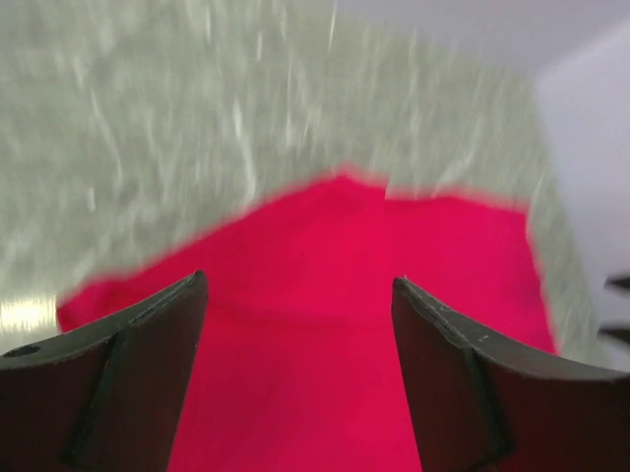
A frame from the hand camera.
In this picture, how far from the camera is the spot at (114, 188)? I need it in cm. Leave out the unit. 33.6
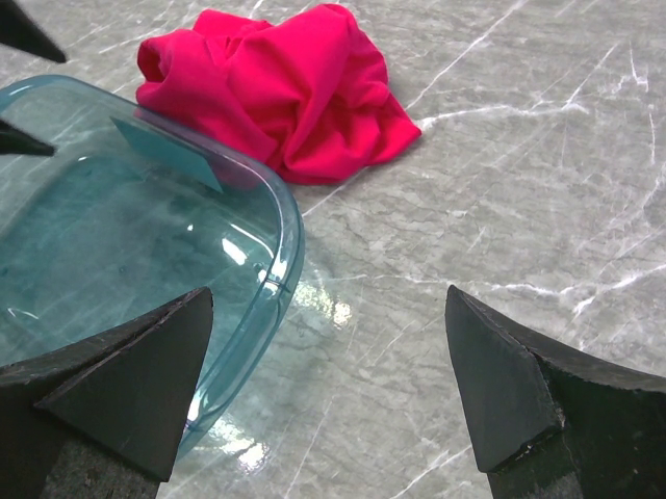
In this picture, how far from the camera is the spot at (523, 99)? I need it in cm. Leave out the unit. 39.9
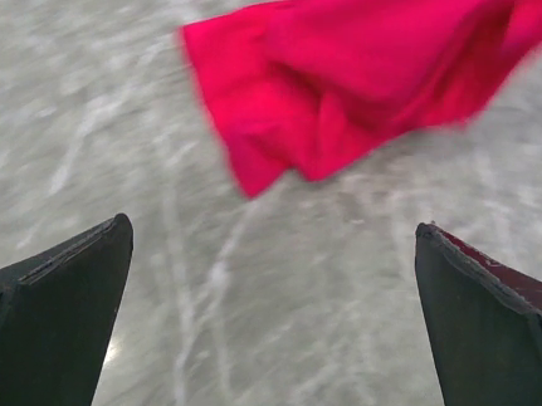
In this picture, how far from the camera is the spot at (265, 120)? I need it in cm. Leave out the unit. 40.1
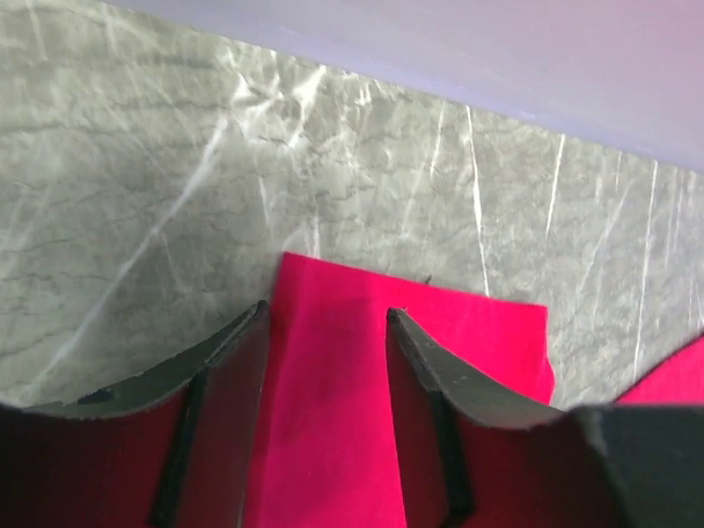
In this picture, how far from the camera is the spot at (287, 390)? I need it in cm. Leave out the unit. 15.7
